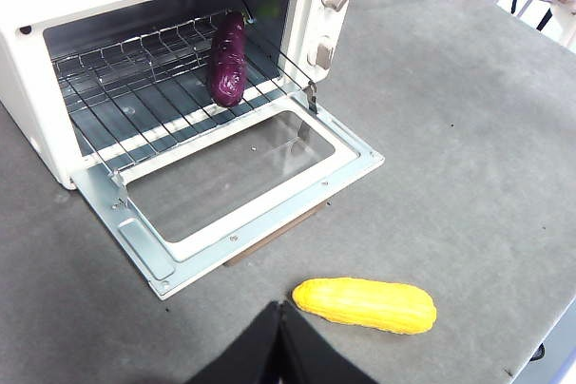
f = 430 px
Prompt: Is the dark purple eggplant's pixel column index in the image higher than the yellow corn cob's?
Response: No.

Prompt: If a left-to-right scan line sweeps across the photo, does it pass the gripper after or before the dark purple eggplant?
Response: After.

Prompt: Reading the image from its top edge downward, does the dark purple eggplant come before the yellow corn cob?
Response: Yes.

